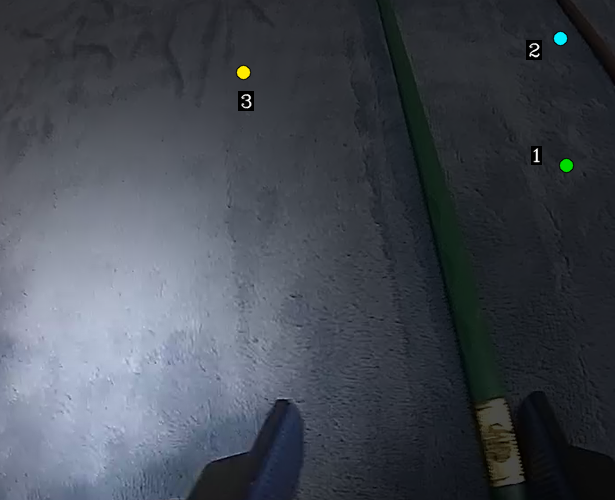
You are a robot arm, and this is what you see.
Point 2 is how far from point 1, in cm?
7.0
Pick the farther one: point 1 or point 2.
point 2
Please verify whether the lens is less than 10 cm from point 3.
Nope.
